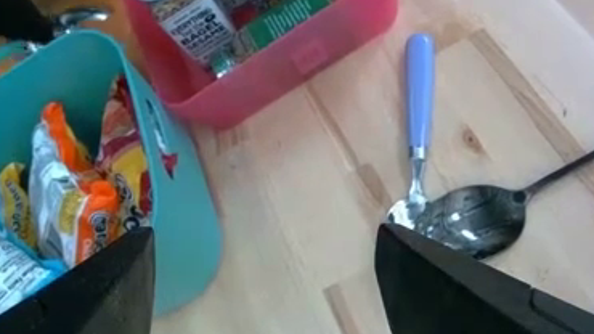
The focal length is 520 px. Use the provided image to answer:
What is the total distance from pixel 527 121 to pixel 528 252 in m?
0.083

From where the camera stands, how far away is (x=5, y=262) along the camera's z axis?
338 mm

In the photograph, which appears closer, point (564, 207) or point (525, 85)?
point (564, 207)

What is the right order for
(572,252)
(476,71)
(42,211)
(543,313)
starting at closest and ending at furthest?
(543,313), (572,252), (42,211), (476,71)

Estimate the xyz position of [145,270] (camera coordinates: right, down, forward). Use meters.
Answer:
(-0.028, 0.019, 0.094)

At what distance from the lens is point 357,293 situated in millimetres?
345

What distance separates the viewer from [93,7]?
51.9 cm

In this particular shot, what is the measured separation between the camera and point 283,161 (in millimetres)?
393

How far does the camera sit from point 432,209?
329mm

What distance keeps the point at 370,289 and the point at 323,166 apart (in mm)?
92

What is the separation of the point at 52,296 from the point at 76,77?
0.329 m

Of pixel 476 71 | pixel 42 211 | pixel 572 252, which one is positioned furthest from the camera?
pixel 476 71

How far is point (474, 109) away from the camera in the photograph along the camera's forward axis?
36.0 centimetres

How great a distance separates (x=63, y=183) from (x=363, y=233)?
0.201 m

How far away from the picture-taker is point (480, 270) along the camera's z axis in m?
0.090

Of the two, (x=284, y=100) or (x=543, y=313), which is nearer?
(x=543, y=313)

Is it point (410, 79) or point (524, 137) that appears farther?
point (410, 79)

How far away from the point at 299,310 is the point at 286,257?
3.7 centimetres

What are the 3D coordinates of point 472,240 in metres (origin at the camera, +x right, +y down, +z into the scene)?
(0.099, 0.042, 0.314)

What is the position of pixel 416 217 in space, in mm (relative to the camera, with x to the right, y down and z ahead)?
(72, 31, 333)

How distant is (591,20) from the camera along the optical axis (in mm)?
355

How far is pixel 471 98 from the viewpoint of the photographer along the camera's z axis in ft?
1.192

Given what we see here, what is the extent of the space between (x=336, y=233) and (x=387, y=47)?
0.468ft
